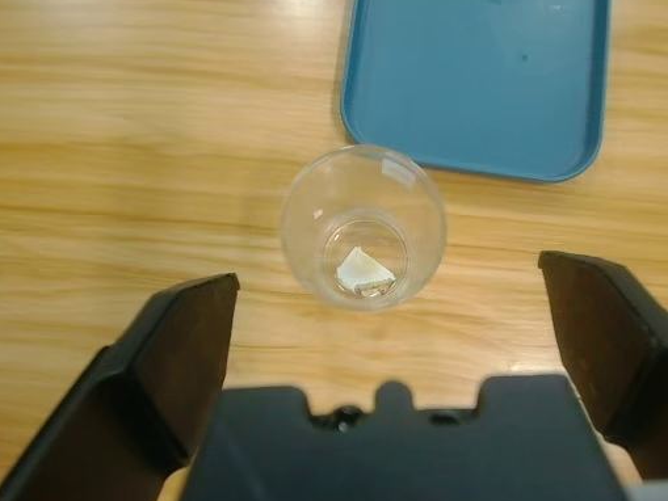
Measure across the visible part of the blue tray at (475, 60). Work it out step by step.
Physical span ≈ 17.1 cm
Opposite edges: (347, 57), (605, 74)
Span in the image = √((605 - 347)² + (74 - 57)²) = 259 px
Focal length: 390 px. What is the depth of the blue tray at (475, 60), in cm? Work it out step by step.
Depth = focal length · physical span / span in the image = 390 · 17.1 / 259 = 25.7 cm
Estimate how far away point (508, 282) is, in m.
0.25
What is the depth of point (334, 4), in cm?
25.9
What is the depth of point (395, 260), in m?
0.24
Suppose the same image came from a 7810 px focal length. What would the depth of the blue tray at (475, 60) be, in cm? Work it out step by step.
Depth = focal length · physical span / span in the image = 7810 · 17.1 / 259 = 515.6 cm
